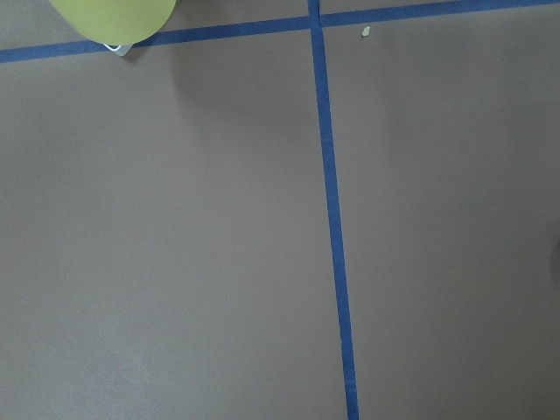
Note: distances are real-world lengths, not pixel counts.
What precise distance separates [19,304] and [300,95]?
294mm

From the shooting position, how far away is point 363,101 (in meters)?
0.330

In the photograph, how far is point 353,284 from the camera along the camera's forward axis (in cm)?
34.4

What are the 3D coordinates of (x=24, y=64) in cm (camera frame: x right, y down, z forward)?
(-20.5, -11.9, 32.5)

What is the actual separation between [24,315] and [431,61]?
1.311 ft

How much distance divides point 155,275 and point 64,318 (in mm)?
87

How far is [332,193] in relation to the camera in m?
0.337

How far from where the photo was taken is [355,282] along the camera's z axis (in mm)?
344

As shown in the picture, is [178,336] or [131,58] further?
[178,336]

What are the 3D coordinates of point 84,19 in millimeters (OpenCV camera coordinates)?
(-110, -108, 227)

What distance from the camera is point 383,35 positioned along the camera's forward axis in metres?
0.325

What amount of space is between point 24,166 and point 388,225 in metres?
0.304

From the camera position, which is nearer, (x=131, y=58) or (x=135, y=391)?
(x=131, y=58)

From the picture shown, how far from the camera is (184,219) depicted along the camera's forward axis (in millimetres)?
338

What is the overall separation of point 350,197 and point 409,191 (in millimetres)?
49

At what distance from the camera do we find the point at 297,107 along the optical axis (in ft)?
1.083

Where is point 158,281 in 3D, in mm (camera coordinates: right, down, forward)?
(-102, 58, 343)

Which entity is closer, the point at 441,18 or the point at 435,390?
the point at 441,18

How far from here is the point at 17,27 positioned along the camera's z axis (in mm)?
323

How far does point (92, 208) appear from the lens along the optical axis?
13.26 inches

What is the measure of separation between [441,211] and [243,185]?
16.6 cm
